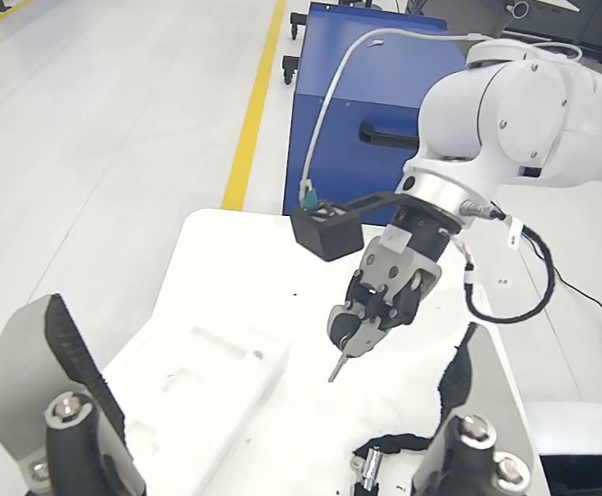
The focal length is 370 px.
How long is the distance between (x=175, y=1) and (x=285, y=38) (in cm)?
128.7

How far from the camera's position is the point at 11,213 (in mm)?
1555

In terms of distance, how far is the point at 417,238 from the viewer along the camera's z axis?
330mm

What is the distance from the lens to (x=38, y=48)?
2.784 meters

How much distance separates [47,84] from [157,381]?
2.694 m

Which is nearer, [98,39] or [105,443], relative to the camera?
[105,443]

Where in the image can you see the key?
(336,369)

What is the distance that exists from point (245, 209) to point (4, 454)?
1.287 m

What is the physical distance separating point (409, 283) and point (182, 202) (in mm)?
1562

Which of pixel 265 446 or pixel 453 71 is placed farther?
pixel 453 71

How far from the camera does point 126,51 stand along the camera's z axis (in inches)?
111.53

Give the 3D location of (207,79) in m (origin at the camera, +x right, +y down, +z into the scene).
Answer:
(-0.630, -1.126, 2.616)

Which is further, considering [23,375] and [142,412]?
[142,412]

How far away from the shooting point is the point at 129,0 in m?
3.650

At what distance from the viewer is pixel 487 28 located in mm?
2235

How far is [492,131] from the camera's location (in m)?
0.302

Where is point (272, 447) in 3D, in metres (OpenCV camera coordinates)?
(-0.037, 0.266, 0.457)

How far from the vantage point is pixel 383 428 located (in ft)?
1.630
